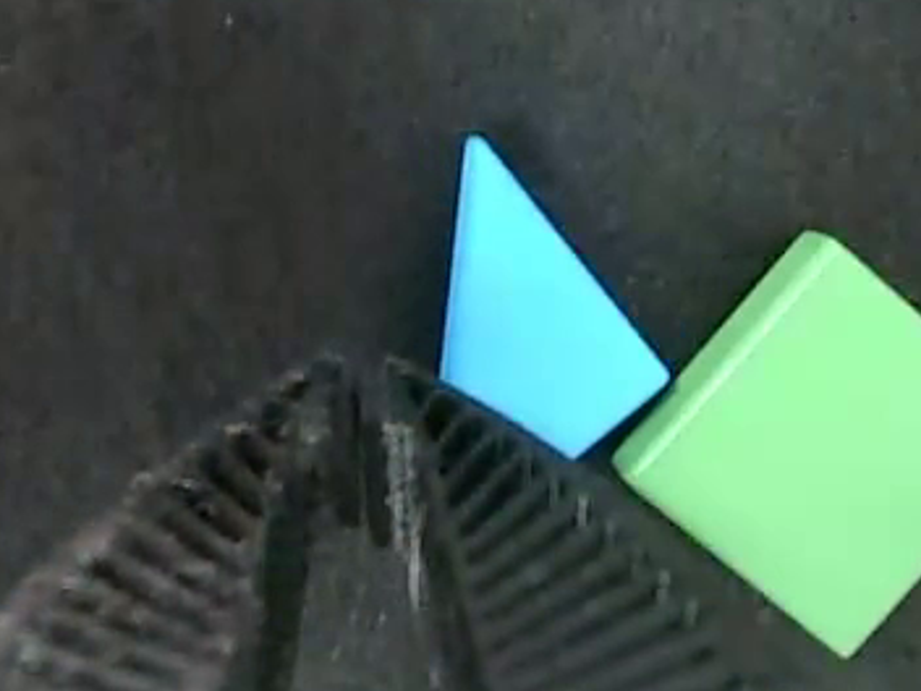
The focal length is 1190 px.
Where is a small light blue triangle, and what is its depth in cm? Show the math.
Position in the image: (527, 307)
Edge pixels: (440, 362), (576, 255)
Size in pixels = sqrt((576 - 440)**2 + (362 - 255)**2) = 173 px
True size ~ 1.9 cm
Depth = focal length * true size / size in pixels = 1190 * 1.9 / 173 = 13.1 cm
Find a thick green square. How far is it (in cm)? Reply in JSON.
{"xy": [835, 435], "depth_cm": 13.5}
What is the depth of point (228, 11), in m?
0.13
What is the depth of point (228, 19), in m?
0.13
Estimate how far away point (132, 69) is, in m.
0.13
